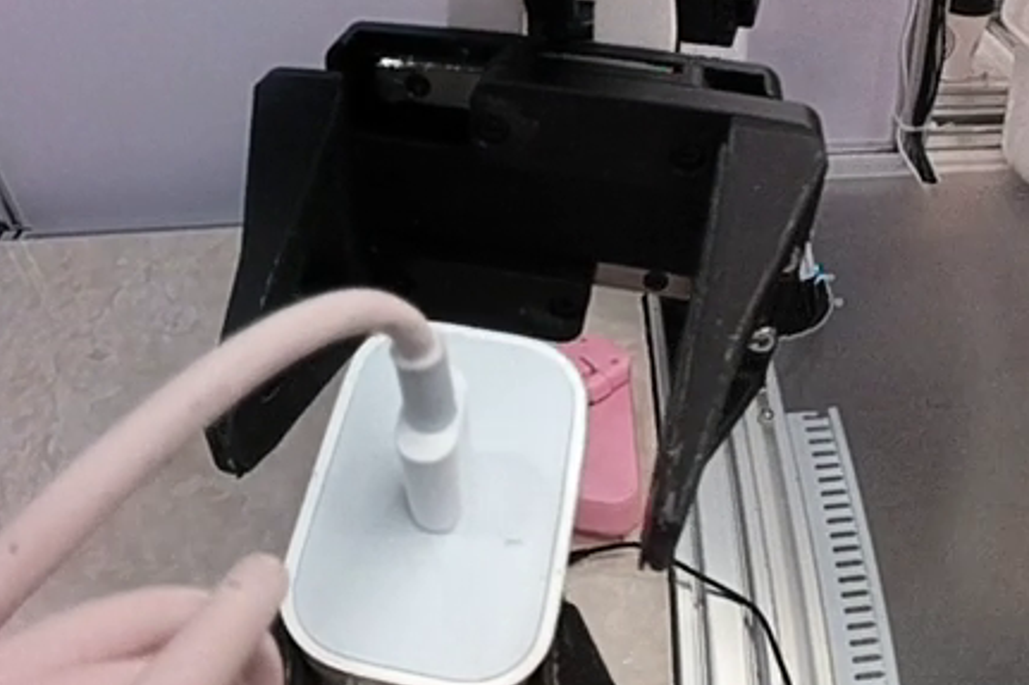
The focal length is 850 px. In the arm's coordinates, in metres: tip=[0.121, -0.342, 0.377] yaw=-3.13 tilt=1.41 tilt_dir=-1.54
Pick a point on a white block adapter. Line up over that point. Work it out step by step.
White block adapter: pixel (428, 557)
Where the gripper would land: (416, 642)
Offset right in the picture ≈ 0.005 m
Offset up in the picture ≈ -0.001 m
Picture right, in the arm's axes = (cos(yaw), sin(yaw)) = (cos(-3.13), sin(-3.13)) = (-1.000, -0.012)
Picture up, in the arm's axes = (-sin(yaw), cos(yaw)) = (0.012, -1.000)
Move = offset right * picture right + offset up * picture up = 0.005 * (-1.000, -0.012) + (-0.001) * (0.012, -1.000) = (-0.005, 0.001) m
New position = tip + move = (0.121, -0.342) + (-0.005, 0.001) = (0.116, -0.341) m
Length of the move = sqrt((-0.005)^2 + 0.001^2) = 0.005 m
Lined up before moving (within 0.02 m)? 0.005 < 0.02, so yes
